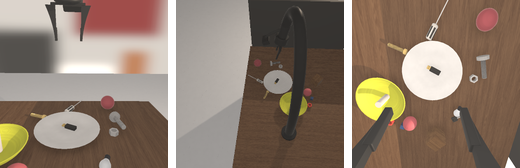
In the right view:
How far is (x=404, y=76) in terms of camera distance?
0.365 metres

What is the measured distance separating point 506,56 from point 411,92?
1.168 feet

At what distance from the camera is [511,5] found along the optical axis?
305 mm

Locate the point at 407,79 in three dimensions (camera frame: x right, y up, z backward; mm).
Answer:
(-101, 16, -370)

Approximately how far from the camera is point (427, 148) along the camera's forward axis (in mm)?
494

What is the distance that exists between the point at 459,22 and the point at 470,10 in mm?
43

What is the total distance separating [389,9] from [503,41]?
368 millimetres

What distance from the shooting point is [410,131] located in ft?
1.516

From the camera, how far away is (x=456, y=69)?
14.09 inches

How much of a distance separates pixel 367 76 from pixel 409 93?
0.164 m

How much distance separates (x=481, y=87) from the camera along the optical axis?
0.391 meters

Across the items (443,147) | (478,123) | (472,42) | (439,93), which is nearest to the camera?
(472,42)

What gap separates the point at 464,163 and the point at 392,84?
0.510 metres

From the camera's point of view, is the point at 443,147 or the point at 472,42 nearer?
the point at 472,42

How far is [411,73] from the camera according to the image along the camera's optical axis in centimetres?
36.7

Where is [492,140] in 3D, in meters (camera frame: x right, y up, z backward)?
(0.253, -0.250, -0.472)

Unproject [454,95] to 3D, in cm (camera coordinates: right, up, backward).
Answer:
(7.2, -4.1, -40.2)

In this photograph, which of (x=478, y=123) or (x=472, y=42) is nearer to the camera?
(x=472, y=42)

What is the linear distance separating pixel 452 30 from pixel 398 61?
203 millimetres

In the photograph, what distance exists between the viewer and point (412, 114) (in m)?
0.433

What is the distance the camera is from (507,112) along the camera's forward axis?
16.69 inches

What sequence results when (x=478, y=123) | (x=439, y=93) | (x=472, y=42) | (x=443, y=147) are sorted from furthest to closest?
(x=443, y=147) > (x=478, y=123) > (x=439, y=93) > (x=472, y=42)

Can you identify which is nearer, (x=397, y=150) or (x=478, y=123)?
(x=478, y=123)
